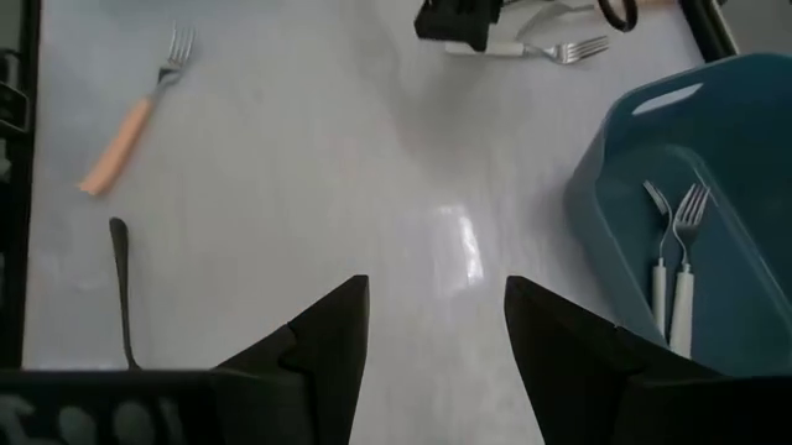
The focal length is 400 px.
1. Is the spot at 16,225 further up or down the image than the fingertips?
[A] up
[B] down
A
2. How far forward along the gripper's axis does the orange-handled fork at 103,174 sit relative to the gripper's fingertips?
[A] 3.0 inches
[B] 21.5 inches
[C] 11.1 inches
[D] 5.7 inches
C
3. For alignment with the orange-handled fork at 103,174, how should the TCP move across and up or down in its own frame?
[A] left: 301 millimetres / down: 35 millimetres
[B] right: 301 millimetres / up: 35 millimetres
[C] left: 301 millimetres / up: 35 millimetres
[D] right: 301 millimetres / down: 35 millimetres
A
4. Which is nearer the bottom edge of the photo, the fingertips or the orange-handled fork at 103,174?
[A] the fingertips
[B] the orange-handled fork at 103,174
A
